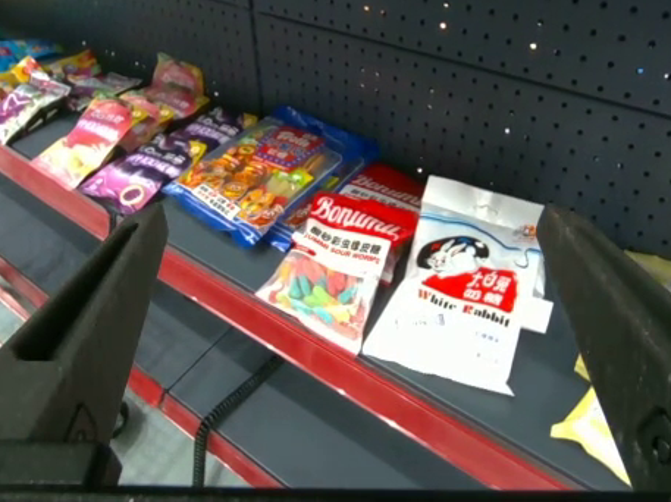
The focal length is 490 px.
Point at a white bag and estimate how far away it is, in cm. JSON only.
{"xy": [466, 301], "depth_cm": 45.5}
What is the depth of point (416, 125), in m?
0.620
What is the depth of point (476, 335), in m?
0.440
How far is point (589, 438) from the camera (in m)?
0.394
